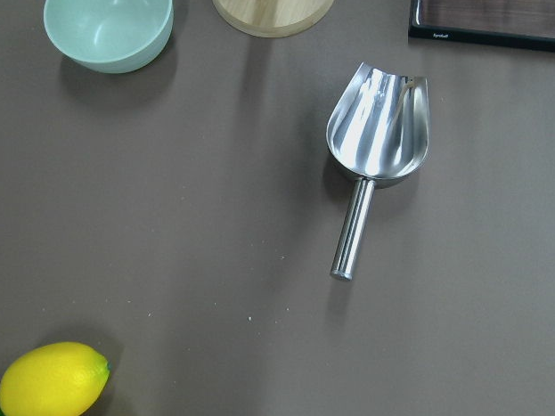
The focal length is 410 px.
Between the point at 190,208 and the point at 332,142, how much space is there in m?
0.16

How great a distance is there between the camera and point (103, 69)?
0.44 m

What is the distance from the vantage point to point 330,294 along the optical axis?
0.40m

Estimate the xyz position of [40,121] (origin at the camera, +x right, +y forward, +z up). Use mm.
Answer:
(-263, 456, 96)

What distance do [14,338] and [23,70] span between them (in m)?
0.30

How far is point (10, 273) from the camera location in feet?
1.36

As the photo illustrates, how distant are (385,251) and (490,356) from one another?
132 mm

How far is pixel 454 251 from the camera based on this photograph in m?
0.40

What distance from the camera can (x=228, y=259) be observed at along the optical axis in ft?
1.34

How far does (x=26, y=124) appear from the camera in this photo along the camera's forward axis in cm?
45.6

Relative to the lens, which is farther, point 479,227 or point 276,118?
point 276,118

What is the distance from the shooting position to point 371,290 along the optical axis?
396 millimetres

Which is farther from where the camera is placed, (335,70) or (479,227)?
(335,70)

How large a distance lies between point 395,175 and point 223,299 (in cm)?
20.2

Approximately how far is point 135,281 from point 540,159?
427 mm

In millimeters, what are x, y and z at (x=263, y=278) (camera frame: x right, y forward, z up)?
(-14, 404, -69)

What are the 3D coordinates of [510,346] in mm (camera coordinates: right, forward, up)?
(214, 378, -128)

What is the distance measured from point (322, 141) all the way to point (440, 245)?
6.25 inches

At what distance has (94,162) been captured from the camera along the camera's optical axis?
17.37 inches

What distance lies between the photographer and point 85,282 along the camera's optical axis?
410 mm

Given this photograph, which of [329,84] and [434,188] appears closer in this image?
[434,188]
